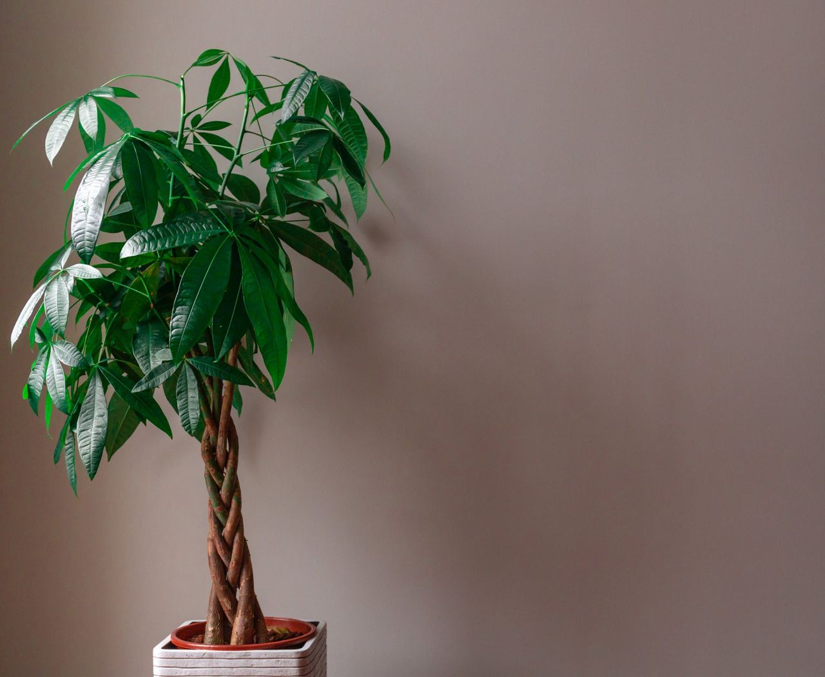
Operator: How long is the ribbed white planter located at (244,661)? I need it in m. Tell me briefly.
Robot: About 0.23 meters.
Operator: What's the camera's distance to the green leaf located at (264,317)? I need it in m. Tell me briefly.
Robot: Approximately 1.28 meters.
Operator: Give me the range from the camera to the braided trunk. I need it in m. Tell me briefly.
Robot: The camera is 1.42 meters from the braided trunk.
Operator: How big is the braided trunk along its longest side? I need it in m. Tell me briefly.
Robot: 0.40 meters end to end.
